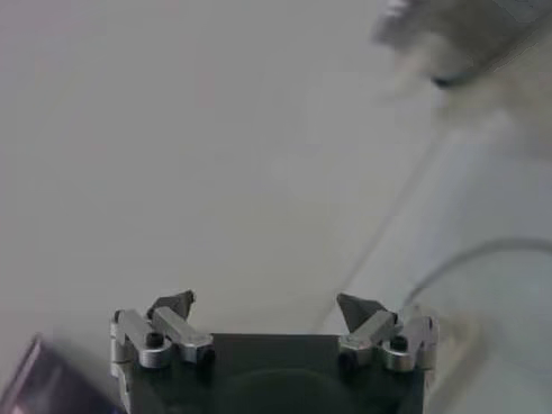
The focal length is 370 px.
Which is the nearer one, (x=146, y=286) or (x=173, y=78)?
(x=173, y=78)

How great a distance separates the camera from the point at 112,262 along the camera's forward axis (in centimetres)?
67.4

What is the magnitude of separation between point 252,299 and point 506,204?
438 millimetres

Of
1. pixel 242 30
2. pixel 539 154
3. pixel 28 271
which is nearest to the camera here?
pixel 539 154

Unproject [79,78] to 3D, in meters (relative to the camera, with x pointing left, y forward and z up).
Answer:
(0.345, 0.624, 0.225)

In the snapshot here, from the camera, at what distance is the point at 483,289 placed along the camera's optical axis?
1.265ft

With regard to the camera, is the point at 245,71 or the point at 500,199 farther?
the point at 245,71

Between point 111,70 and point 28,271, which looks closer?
point 111,70

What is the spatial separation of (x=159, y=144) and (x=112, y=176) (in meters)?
0.103

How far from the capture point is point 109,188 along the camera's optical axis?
0.654 meters

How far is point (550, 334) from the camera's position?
0.301 meters

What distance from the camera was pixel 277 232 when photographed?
2.208 feet

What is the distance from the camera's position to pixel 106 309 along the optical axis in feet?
2.254

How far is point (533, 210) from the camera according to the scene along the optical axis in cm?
38.3

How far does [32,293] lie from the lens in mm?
680

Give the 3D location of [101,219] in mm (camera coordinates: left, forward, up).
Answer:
(323, 662, -24)

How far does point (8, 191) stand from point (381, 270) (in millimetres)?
676

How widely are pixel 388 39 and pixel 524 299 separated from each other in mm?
256

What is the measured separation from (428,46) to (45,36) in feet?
2.066

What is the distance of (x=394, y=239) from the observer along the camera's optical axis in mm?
606

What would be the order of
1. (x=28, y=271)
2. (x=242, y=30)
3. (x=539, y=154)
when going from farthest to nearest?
(x=28, y=271)
(x=242, y=30)
(x=539, y=154)

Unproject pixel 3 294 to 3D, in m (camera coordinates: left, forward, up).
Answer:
(0.529, 0.679, -0.169)

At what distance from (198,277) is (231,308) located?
0.085 m
